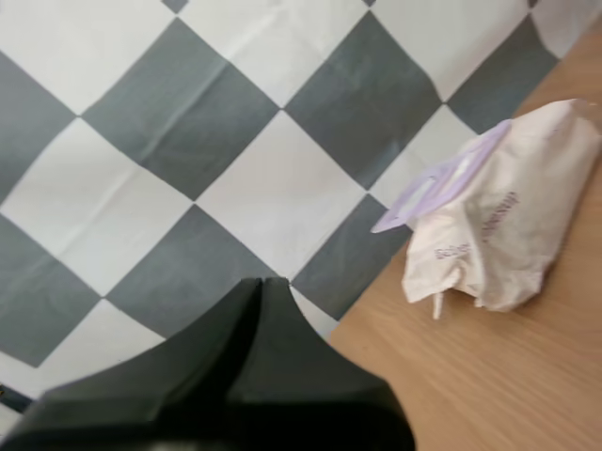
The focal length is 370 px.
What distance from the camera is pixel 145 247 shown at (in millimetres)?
444

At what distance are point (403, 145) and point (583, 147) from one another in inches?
8.22

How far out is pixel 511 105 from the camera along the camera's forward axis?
0.490 metres

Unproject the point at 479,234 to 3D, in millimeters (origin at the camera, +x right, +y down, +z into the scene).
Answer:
(123, 8, 262)

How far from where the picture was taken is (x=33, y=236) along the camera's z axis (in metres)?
0.419

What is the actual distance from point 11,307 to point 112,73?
0.297 m

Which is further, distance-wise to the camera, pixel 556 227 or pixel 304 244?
pixel 304 244

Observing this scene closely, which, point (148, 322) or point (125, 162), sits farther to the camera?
point (148, 322)

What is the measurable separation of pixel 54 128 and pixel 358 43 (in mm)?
359

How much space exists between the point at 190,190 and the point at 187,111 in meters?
0.092

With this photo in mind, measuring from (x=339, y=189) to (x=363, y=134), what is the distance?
0.075m

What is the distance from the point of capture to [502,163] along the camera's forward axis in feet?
0.944

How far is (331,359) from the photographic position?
0.240ft

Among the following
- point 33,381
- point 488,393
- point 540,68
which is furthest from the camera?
point 540,68

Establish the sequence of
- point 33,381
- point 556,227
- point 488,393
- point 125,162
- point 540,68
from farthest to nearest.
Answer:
point 540,68, point 33,381, point 125,162, point 556,227, point 488,393

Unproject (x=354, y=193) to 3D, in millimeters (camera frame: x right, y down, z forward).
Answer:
(61, -40, 479)

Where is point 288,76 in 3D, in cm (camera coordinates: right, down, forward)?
(-2.3, -17.2, 42.4)

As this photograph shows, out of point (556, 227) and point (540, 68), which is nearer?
point (556, 227)

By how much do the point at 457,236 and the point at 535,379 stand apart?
0.111 m

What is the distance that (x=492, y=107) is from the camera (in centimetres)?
48.9

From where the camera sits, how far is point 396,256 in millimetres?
477

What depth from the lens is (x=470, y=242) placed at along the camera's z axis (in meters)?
0.254

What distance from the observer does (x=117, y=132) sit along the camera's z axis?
16.07 inches
